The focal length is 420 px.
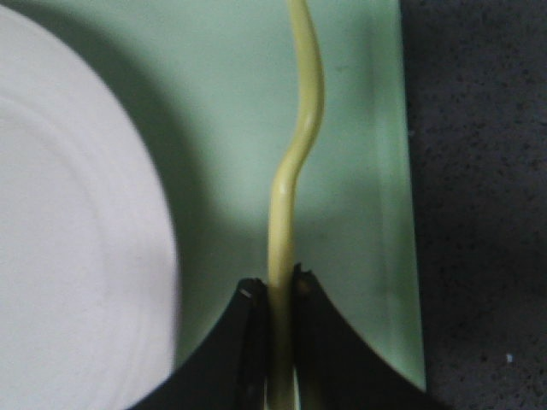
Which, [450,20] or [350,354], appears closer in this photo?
[350,354]

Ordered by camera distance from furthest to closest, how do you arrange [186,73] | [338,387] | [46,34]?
[186,73]
[46,34]
[338,387]

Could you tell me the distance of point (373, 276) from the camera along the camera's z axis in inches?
6.36

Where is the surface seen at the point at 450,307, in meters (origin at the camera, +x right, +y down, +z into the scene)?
(0.068, 0.043, 0.160)

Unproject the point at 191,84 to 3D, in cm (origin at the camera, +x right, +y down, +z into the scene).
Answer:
(-3.2, -4.4, 17.0)

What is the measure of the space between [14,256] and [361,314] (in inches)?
5.58

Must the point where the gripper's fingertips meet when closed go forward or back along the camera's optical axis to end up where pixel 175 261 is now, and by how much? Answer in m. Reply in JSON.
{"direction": "forward", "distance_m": 0.027}

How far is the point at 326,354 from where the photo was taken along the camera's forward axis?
76mm

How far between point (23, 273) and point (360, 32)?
0.167 metres

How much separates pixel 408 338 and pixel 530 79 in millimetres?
108

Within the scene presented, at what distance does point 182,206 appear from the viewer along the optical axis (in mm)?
171

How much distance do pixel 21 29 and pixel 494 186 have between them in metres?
0.183

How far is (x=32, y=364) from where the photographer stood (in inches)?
6.86

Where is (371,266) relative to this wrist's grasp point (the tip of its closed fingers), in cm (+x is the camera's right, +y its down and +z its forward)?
(3.6, -0.5, 4.5)

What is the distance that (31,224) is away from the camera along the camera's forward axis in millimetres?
174

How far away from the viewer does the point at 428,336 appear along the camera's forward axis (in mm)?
161

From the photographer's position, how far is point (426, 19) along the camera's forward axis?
0.539 ft

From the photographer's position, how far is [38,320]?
0.570 feet

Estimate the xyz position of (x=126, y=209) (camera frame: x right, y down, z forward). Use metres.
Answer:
(-0.057, 0.006, 0.167)

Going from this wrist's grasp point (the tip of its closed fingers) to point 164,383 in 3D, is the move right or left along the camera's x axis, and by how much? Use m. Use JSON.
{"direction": "left", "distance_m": 0.020}

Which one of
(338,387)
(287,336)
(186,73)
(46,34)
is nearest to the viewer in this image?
(338,387)

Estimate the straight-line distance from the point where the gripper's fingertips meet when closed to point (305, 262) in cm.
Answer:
5.0

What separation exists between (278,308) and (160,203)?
2.41 inches

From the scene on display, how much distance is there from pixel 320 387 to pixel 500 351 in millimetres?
122

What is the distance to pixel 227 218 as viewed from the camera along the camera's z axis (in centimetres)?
16.8

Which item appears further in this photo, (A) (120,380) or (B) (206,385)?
(A) (120,380)

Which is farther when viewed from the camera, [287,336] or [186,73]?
[186,73]
